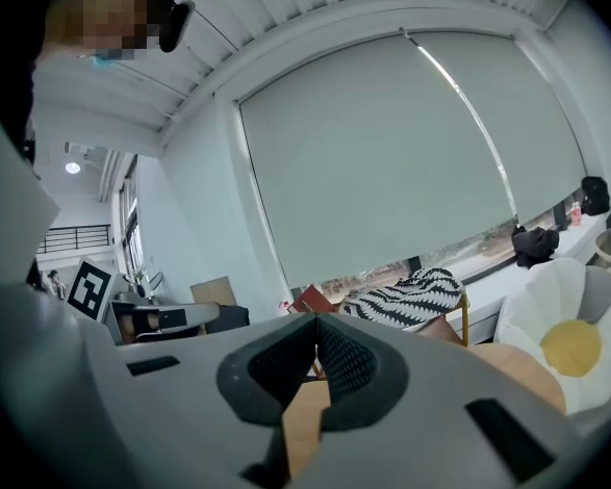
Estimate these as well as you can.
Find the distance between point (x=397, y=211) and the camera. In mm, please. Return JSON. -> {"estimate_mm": 859}
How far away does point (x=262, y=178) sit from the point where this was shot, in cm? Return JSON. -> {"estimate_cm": 117.2}
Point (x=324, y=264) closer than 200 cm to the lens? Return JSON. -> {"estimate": true}
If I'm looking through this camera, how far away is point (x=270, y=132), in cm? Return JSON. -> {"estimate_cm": 109.9}
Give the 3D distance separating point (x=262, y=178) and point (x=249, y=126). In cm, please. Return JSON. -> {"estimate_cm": 55.6}
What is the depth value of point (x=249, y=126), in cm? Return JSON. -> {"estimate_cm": 116.6}
